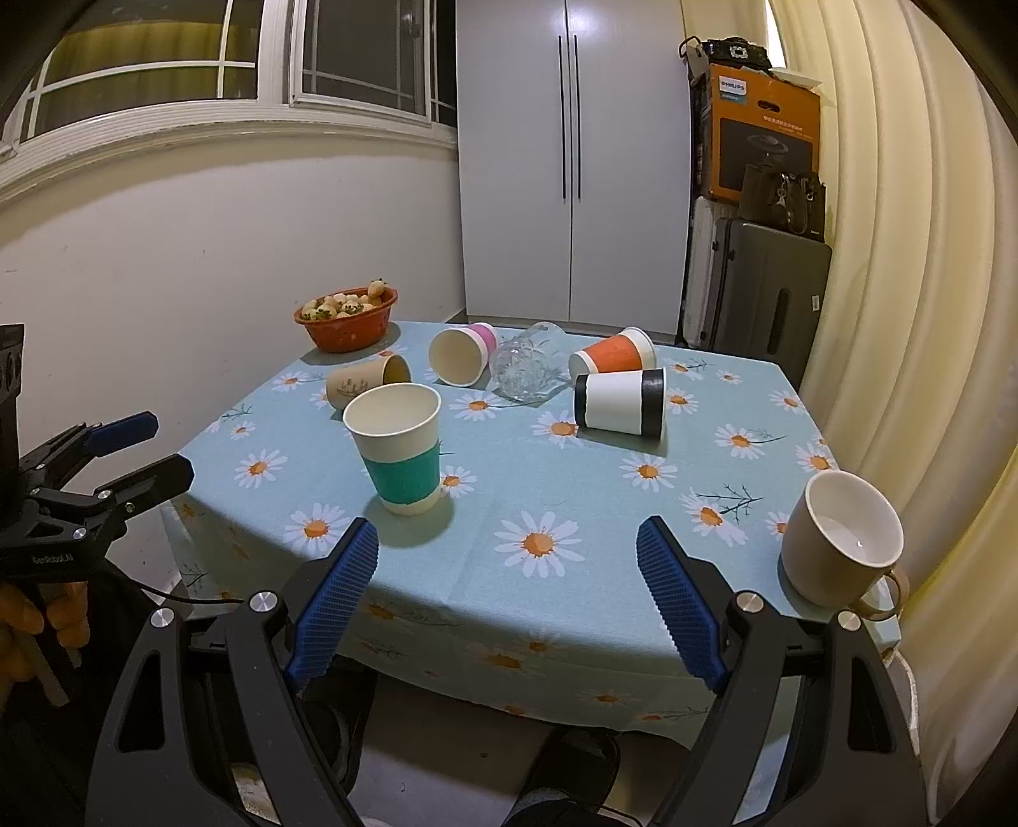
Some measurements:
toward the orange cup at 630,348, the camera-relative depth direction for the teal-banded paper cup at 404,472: farther
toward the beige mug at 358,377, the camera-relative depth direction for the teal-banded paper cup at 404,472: farther
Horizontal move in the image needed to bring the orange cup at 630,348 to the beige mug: left.
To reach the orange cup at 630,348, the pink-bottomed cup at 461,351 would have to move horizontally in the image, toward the right.
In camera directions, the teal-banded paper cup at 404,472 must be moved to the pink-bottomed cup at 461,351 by 2.1 centimeters to the right, 12.5 centimeters up and 19.2 centimeters forward.
